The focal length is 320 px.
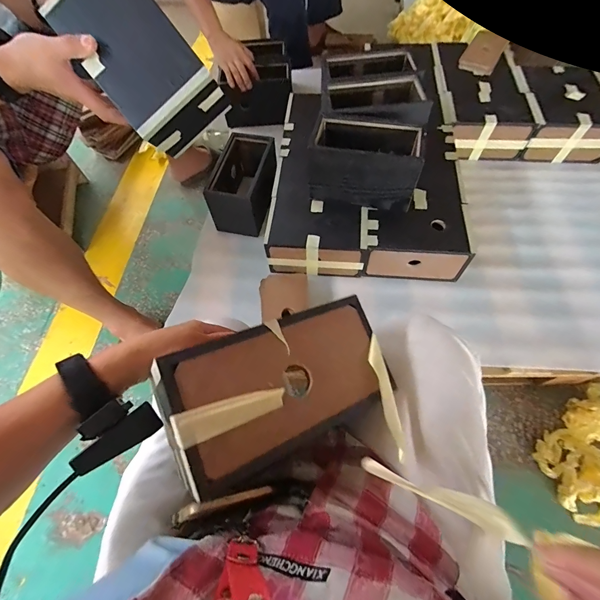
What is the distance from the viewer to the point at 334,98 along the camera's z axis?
702 millimetres

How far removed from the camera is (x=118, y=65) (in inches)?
21.71

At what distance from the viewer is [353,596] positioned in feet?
0.631

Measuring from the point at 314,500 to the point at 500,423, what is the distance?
1.991ft

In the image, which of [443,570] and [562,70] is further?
[562,70]

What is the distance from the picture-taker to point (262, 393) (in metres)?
0.274

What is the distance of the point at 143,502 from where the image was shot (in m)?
0.332

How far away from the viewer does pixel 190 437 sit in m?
0.243

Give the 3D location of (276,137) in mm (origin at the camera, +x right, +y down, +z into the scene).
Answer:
(-59, -415, 827)

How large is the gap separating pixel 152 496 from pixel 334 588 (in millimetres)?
222

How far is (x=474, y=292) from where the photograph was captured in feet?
2.334

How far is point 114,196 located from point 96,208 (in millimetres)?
141

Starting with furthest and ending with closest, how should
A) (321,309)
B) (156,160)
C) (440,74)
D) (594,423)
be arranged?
(156,160) → (440,74) → (594,423) → (321,309)

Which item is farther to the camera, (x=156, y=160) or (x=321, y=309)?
(x=156, y=160)

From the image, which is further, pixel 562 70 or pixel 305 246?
pixel 562 70

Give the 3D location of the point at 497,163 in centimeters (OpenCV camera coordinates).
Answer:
(55.0, -38.0, 90.0)

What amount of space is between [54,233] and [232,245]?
0.372 metres

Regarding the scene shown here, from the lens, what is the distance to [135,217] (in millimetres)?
1035

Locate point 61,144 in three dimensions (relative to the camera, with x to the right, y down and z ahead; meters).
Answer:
(-0.582, -0.380, 0.789)

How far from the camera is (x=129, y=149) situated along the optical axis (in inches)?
46.16

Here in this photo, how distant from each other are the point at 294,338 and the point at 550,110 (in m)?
1.008

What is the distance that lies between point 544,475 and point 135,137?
1523 mm

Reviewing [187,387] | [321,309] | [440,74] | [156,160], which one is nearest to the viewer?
[187,387]
